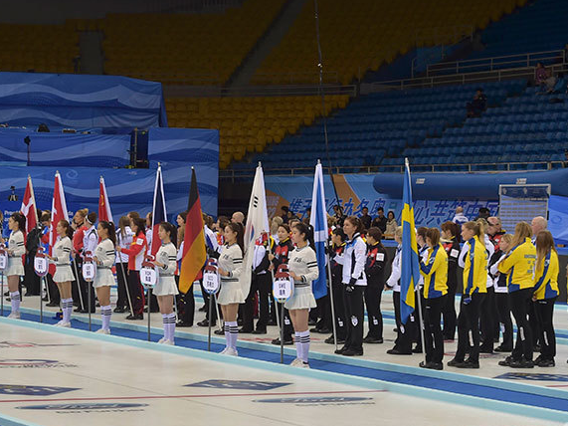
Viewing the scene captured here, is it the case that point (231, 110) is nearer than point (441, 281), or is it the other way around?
point (441, 281)

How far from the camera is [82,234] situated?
18.6m

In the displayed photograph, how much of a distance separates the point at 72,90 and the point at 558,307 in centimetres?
1930

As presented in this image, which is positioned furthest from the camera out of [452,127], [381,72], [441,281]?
[381,72]

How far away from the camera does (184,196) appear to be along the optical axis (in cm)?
3259

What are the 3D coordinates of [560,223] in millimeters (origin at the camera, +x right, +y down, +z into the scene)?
(6161, 233, 23774)

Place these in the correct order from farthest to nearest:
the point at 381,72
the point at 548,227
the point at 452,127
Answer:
the point at 381,72, the point at 452,127, the point at 548,227

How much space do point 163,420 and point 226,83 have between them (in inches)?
1319

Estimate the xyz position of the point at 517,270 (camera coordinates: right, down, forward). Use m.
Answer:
(2.83, 0.69, 12.87)

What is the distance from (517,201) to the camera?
26.9m

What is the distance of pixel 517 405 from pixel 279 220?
6794 mm

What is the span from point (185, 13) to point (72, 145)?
51.2ft

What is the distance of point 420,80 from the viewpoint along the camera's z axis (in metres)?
37.6

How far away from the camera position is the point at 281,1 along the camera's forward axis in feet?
148

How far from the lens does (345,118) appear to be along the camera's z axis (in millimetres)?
36802

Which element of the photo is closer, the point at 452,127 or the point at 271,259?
the point at 271,259

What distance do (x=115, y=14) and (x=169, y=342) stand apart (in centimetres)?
3267

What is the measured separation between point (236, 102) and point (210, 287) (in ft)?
86.1

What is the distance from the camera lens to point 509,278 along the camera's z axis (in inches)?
514

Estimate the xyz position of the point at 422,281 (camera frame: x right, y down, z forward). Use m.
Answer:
(1.65, 0.81, 12.60)

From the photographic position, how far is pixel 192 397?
10.1 metres

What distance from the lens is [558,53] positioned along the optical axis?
34786mm

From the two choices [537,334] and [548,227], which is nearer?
[537,334]
